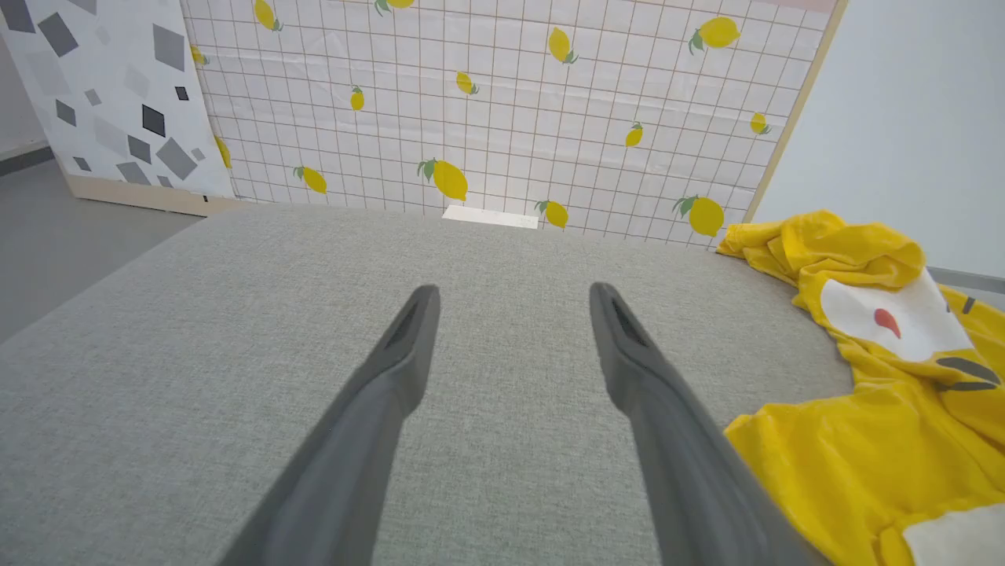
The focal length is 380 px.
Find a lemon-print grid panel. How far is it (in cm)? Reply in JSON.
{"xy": [502, 101], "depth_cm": 77.3}
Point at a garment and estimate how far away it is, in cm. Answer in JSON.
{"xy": [864, 440], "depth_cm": 17.0}
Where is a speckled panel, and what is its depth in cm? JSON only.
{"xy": [109, 94], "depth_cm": 84.8}
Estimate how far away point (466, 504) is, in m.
0.161
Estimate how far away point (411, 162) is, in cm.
86.5
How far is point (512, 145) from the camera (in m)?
0.816
